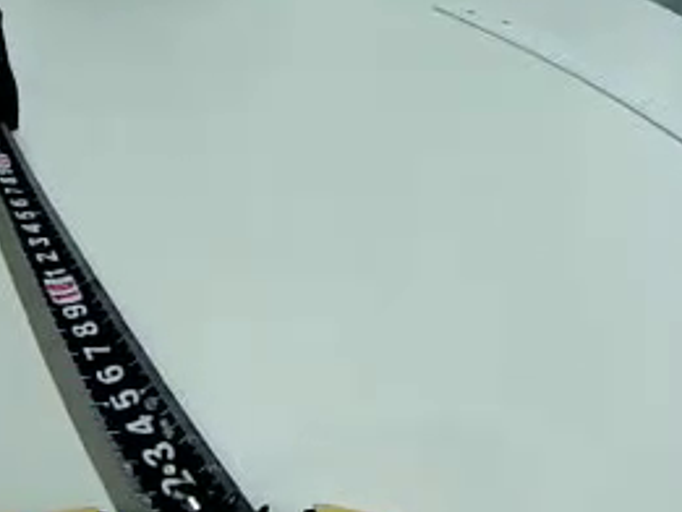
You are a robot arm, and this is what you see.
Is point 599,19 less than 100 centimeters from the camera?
yes
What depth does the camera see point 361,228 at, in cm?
~23.2 centimeters
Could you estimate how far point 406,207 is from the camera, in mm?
~247 millimeters
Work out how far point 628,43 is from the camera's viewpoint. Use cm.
~54.4 centimeters
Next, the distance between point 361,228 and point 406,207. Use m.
~0.028 meters
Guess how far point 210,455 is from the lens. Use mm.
~128 millimeters
